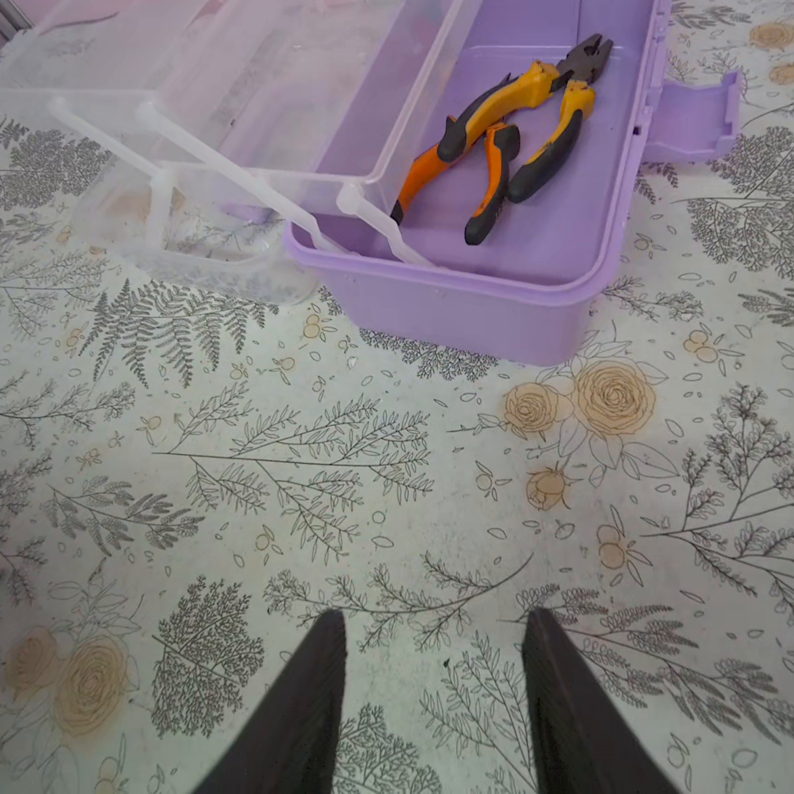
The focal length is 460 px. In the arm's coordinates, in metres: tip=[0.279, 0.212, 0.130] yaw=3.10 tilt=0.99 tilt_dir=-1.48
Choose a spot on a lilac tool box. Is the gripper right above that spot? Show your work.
Lilac tool box: pixel (503, 299)
Going straight down, the gripper lands at: (483, 641)
Error right in the picture: about 0.021 m
Error up in the picture: about 0.114 m
Picture right, in the arm's axes = (cos(yaw), sin(yaw)) = (cos(3.10), sin(3.10)) = (-0.999, 0.042)
Picture up, in the arm's axes = (-sin(yaw), cos(yaw)) = (-0.042, -0.999)
Move = error right * picture right + error up * picture up = 0.021 * (-0.999, 0.042) + 0.114 * (-0.042, -0.999) = (-0.026, -0.113) m
New position = tip + move = (0.279, 0.212) + (-0.026, -0.113) = (0.253, 0.099) m
Distance to move = sqrt((-0.026)^2 + (-0.113)^2) = 0.116 m
Lined up (within 0.02 m)? 0.116 >= 0.02, so no
